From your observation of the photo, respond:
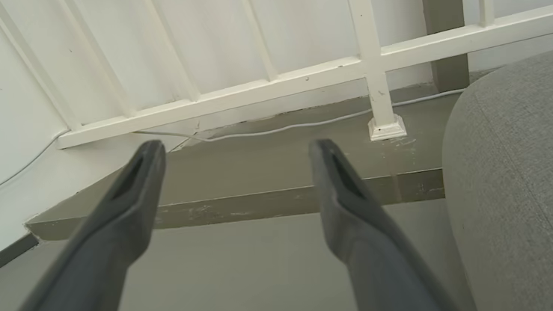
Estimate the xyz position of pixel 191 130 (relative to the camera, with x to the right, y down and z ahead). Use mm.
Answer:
(-255, -73, 1072)

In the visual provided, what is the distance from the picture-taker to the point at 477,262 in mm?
380

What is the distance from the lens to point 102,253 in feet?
0.231

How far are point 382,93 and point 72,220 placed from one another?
82.5 centimetres

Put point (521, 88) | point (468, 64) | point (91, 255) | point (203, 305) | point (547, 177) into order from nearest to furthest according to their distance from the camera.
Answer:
point (91, 255), point (547, 177), point (521, 88), point (203, 305), point (468, 64)

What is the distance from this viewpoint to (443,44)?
687 millimetres

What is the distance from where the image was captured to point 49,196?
98.7 centimetres

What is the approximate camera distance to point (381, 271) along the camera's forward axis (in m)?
0.074

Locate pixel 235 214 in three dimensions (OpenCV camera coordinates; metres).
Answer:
(-0.092, 0.131, 0.823)

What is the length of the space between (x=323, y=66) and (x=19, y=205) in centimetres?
89.8

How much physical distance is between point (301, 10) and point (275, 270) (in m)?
0.616

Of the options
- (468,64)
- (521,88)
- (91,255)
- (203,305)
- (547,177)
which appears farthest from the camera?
(468,64)

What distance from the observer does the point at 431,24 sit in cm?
84.5

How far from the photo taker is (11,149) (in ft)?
2.903

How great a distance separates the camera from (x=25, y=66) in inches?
32.93

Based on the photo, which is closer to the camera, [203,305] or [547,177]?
[547,177]

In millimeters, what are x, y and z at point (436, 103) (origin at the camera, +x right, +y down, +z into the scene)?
(346, -115, 845)

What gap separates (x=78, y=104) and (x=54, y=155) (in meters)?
0.161

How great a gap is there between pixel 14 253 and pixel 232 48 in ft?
2.816

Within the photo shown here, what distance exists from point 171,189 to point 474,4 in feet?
2.639

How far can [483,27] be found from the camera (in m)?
0.669

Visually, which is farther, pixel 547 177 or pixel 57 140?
pixel 57 140

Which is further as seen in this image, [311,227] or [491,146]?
[311,227]
